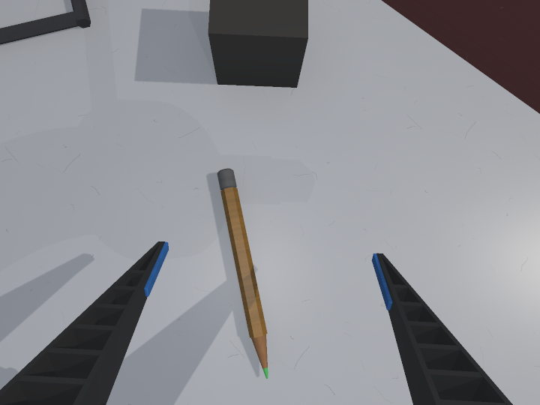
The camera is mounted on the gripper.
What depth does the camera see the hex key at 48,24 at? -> 23.4 cm.
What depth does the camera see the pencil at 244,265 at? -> 20.8 cm.
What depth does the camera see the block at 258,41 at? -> 19.5 cm.
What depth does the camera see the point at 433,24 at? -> 62.5 cm.
